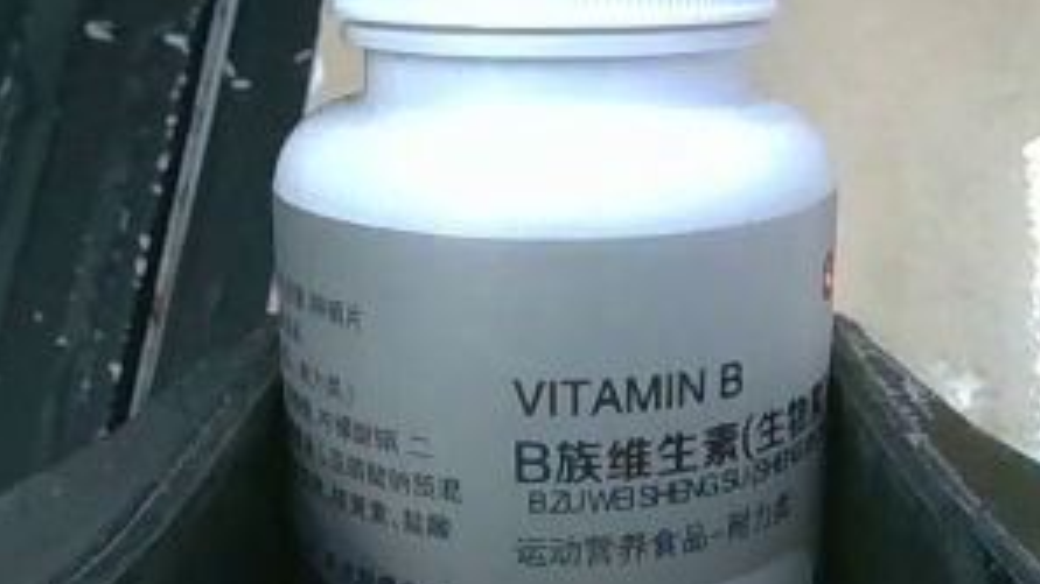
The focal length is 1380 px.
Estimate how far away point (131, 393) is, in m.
0.389
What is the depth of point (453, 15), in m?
0.103
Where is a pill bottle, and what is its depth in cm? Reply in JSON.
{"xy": [558, 239], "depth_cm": 10.0}
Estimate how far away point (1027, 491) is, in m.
0.097
